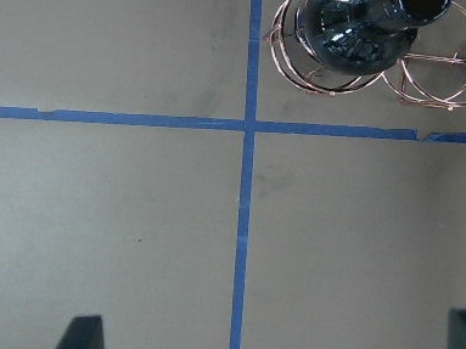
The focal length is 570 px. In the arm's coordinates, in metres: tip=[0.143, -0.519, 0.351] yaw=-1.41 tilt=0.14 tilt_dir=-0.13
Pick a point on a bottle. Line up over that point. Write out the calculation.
Bottle: pixel (361, 16)
Spot straight below the gripper: (229, 188)
Error right in the picture ≈ 0.070 m
Error up in the picture ≈ 0.116 m
Picture right, in the arm's axes = (cos(yaw), sin(yaw)) = (cos(-1.41), sin(-1.41)) = (0.160, -0.987)
Picture up, in the arm's axes = (-sin(yaw), cos(yaw)) = (0.987, 0.160)
Move = error right · picture right + error up · picture up = 0.070 · (0.160, -0.987) + 0.116 · (0.987, 0.160) = (0.126, -0.051) m
New position = tip + move = (0.143, -0.519) + (0.126, -0.051) = (0.269, -0.570) m
Length of the move = √(0.126² + (-0.051)²) = 0.136 m
Already lined up (within 0.02 m)? 0.136 ≥ 0.02, so no
